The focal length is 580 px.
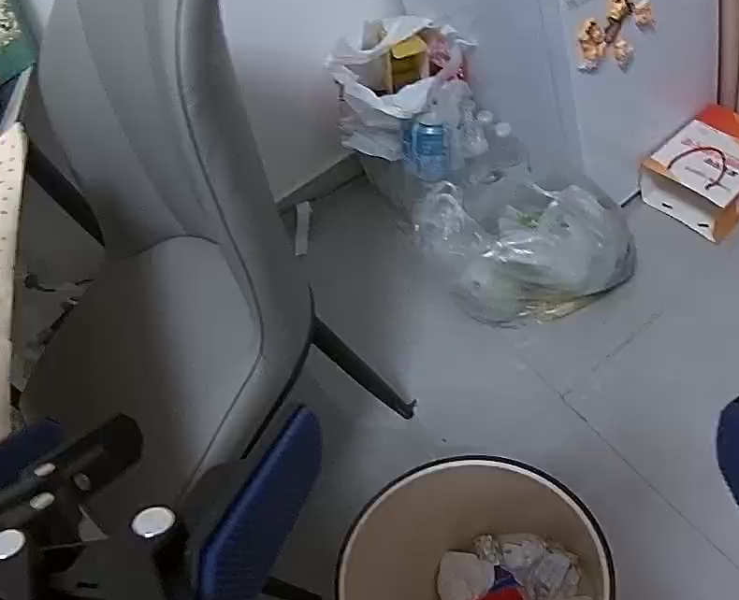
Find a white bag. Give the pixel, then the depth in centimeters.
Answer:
(399, 102), 97.5 centimeters

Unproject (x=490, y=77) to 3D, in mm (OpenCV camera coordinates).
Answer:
(224, -434, 1043)

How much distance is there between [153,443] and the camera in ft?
2.053

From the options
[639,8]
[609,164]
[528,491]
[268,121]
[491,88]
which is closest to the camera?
[528,491]

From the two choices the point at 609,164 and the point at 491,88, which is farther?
the point at 491,88

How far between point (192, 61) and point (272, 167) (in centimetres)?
89.4

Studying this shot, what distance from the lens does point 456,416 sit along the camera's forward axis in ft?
3.226

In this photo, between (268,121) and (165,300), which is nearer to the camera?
(165,300)

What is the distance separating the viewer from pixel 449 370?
104.1cm

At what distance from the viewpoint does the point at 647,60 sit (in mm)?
870

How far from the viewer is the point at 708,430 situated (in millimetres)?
784

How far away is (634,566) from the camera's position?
717 millimetres

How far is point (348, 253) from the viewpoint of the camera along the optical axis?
132.1 cm

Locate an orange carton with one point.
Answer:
(714, 168)

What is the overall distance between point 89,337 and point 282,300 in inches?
14.17

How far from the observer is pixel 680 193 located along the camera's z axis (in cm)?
97.9

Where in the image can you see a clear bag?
(536, 252)

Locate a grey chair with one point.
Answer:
[171,206]

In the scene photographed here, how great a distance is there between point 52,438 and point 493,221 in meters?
0.846

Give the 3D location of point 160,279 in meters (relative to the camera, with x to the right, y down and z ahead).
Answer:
(-0.305, -0.023, 0.794)

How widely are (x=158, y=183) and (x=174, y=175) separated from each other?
0.051 meters
